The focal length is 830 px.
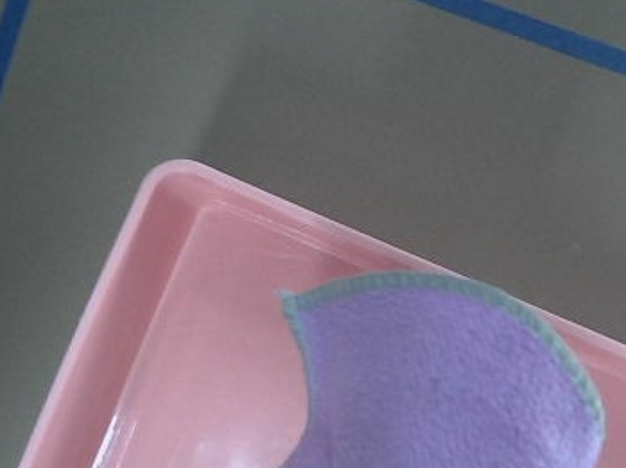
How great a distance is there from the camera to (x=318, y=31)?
15.20 inches

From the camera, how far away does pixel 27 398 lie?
38.3cm

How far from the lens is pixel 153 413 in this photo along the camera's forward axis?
0.38 m

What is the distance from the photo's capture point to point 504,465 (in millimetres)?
177

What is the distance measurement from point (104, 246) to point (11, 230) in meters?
0.04

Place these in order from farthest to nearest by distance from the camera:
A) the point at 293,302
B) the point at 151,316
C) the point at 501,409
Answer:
the point at 151,316 > the point at 293,302 > the point at 501,409

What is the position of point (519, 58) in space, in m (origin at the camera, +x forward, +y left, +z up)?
(0.390, -0.095, 0.080)

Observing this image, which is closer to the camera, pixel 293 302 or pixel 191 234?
pixel 293 302

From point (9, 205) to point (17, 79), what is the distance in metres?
0.06

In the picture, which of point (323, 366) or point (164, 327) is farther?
point (164, 327)

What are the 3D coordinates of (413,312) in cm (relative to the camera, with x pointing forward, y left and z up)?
(20.1, -2.4, -1.9)

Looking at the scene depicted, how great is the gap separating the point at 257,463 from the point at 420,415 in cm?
21.5

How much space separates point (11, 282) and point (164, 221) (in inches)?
3.96

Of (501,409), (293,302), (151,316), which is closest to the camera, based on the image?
(501,409)

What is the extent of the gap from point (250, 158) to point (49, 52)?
10.1cm

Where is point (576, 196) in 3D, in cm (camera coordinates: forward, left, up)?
(39.2, -12.4, 1.7)

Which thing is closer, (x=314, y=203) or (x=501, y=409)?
(x=501, y=409)

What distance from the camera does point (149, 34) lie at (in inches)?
15.09

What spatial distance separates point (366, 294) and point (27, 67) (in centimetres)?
24.2

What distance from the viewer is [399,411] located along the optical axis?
0.614 feet

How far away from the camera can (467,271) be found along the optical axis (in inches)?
15.36

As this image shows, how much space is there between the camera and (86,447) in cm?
36.0

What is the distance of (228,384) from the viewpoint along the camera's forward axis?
38.3 centimetres
